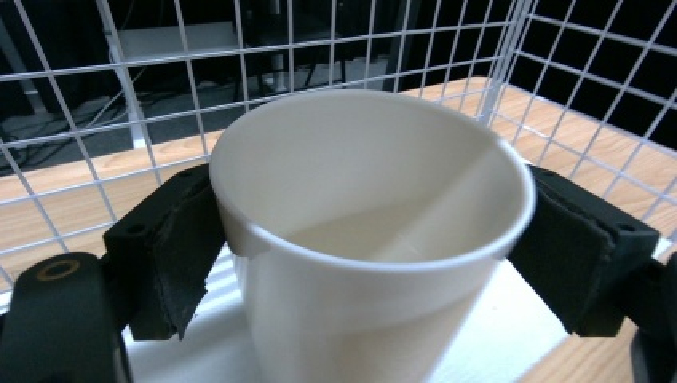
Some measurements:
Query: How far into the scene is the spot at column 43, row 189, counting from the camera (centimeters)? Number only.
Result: 23.9
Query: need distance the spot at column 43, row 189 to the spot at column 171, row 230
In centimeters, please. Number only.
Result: 24.0
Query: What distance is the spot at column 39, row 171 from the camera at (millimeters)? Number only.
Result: 253
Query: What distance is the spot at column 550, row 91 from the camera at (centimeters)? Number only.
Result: 73.6
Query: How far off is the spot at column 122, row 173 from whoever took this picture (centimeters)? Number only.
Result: 25.9
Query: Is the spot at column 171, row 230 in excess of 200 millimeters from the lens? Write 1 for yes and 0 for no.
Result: 0
